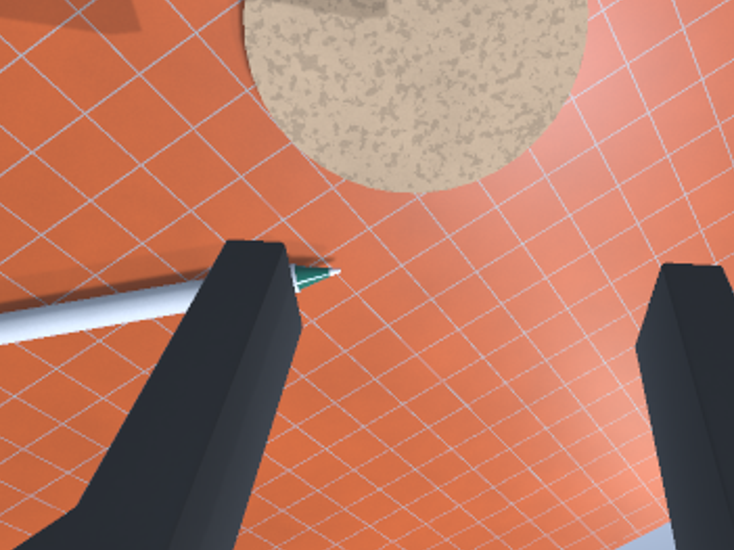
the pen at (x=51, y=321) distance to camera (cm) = 21.3
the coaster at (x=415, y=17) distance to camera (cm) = 16.6
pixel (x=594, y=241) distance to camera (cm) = 22.0
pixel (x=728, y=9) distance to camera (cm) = 17.1
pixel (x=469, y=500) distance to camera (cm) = 30.8
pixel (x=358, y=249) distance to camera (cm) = 21.6
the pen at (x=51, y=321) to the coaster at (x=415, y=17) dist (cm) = 14.6
